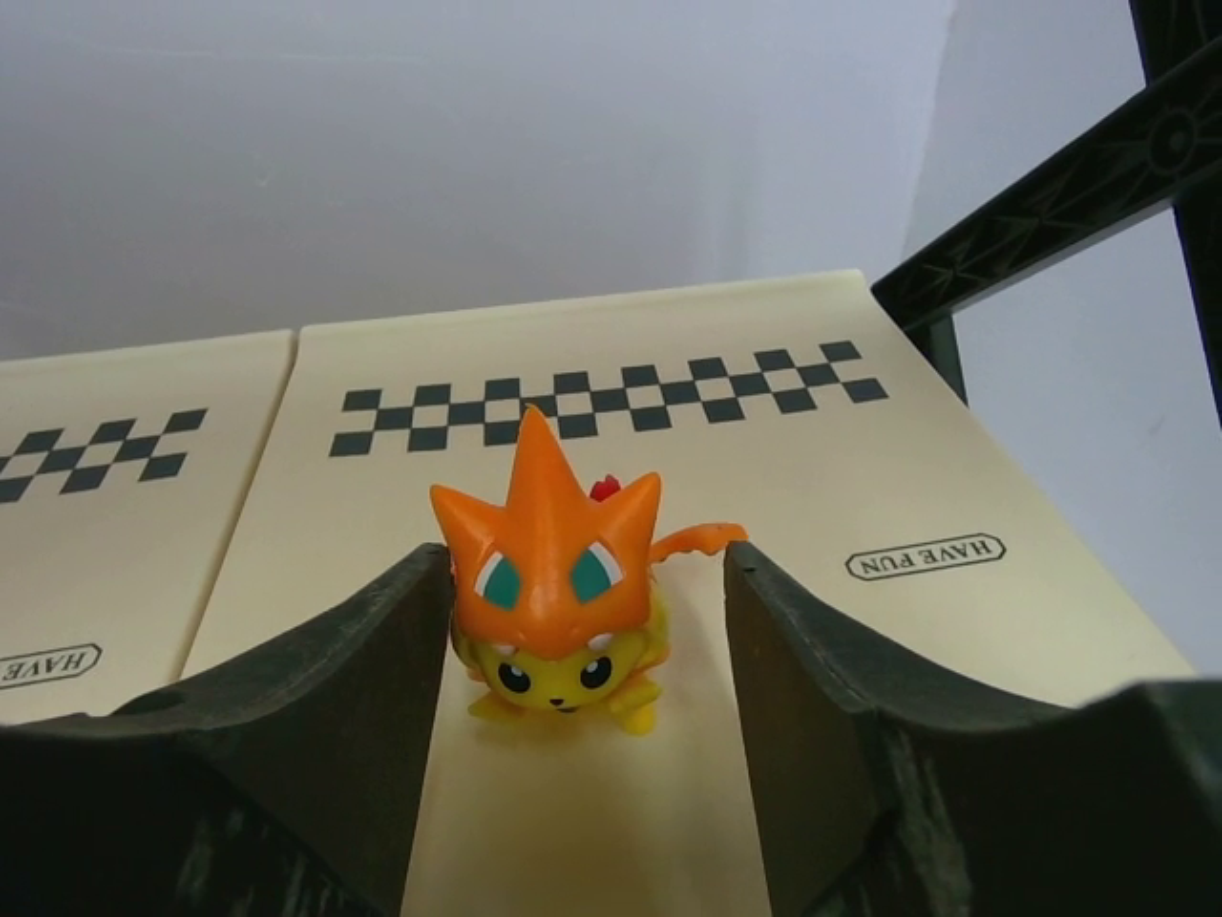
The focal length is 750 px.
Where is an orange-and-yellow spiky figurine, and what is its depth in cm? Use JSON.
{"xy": [558, 629], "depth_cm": 12.0}
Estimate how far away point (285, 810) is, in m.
0.07
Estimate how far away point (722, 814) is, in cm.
14.3
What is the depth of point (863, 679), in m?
0.08
